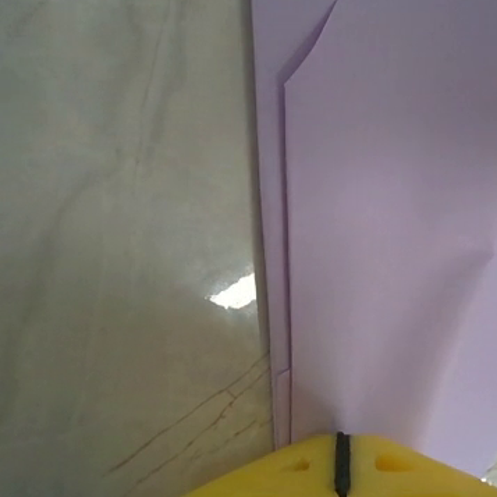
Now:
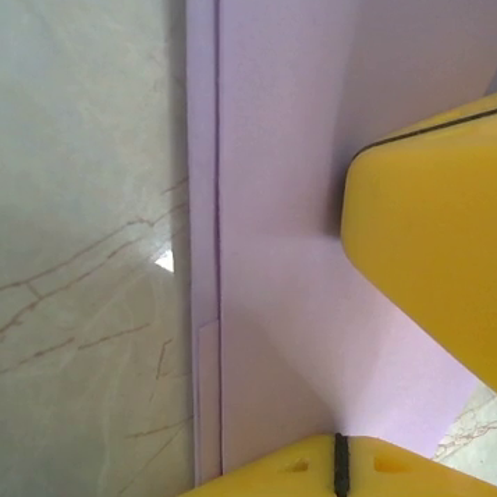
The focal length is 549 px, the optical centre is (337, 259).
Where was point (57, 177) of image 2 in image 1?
[242, 315]
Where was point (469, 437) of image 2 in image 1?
out of view
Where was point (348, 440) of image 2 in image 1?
on the gripper
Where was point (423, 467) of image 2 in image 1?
on the gripper
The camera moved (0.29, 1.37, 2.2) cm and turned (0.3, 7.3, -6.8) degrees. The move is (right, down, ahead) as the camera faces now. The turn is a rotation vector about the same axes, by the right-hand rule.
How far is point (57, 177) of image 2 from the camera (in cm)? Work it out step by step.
Same point in image 1: (242, 315)
Lens distortion: small
Without the rotation = (242, 315) rotated by (-0.3, -7.3, 6.8) degrees = (162, 303)
Disparity in y = 303 - 177 = 126 px
Pixels from centre = 303 - 259 = 44 px
Depth = (focal length × move down - pixels from centre × move ahead) / disparity = (549 × 1.37 - 44 × 2.2) / 126 = (752.13 - 96.8) / 126 = 655.33 / 126 = 5.2 cm
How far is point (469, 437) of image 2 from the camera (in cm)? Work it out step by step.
Same point in image 1: out of view, so can't triangulate
Estimated depth ≈ 13.3 cm
